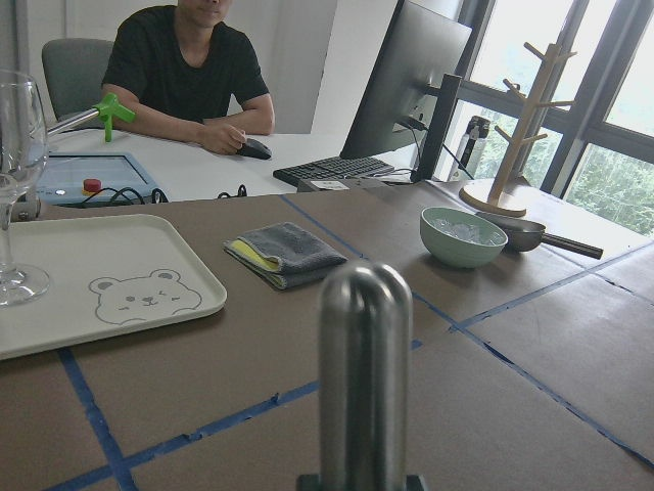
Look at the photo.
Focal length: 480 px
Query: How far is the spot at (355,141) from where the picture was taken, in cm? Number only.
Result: 100.0
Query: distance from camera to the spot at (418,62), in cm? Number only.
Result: 105.5
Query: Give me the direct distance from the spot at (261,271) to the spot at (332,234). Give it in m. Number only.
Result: 0.187
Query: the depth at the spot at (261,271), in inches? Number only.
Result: 22.6
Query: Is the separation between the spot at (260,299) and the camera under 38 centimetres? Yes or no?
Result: No.
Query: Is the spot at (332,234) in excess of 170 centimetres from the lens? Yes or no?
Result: No.
